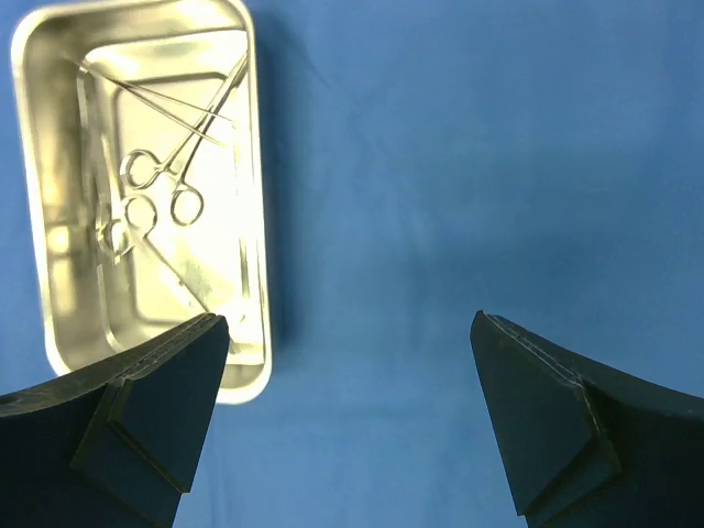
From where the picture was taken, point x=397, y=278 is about 26.9 cm away.
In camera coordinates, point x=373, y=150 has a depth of 25.9 cm.
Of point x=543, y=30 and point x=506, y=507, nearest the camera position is point x=543, y=30.
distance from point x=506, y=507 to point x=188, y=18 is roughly 36.4 cm
